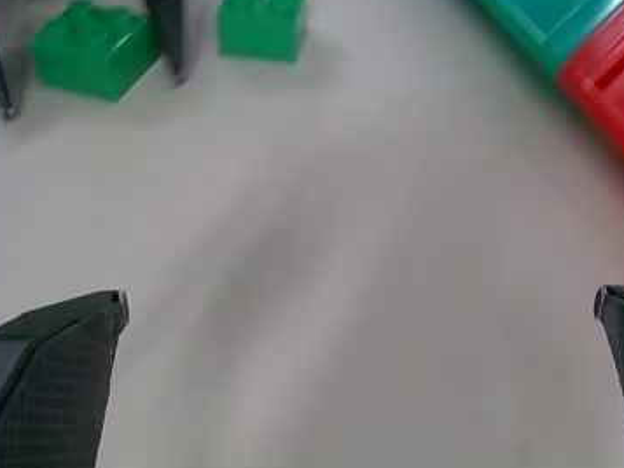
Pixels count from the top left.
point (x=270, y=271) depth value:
201 millimeters.
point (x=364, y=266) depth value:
203 millimeters.
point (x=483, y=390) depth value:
173 millimeters.
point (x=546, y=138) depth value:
243 millimeters.
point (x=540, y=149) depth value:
239 millimeters.
